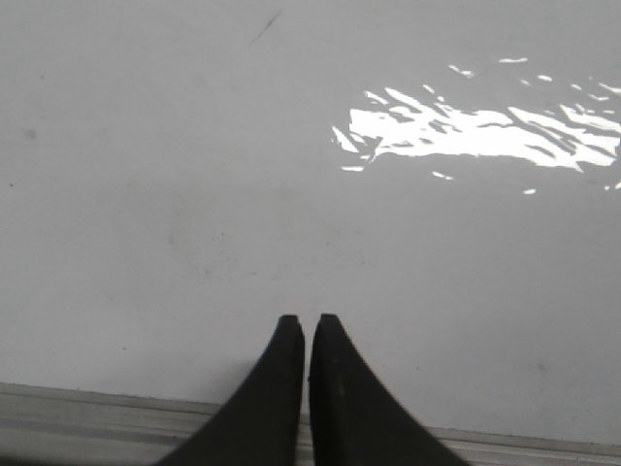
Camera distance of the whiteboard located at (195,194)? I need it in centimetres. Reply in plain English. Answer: In camera coordinates, the whiteboard located at (195,194) has a depth of 15.6 cm.
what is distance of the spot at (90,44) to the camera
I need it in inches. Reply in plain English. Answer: The distance from the camera to the spot at (90,44) is 6.6 in.
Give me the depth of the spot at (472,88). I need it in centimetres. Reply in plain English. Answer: From the viewpoint of this photo, the spot at (472,88) is 16.8 cm away.
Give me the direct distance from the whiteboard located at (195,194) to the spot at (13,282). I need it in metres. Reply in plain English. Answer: Going straight from the whiteboard located at (195,194) to the spot at (13,282) covers 0.061 m.
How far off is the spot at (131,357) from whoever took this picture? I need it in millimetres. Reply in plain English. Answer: From where the picture was taken, the spot at (131,357) is about 146 mm away.
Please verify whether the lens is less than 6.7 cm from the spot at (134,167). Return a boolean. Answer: false
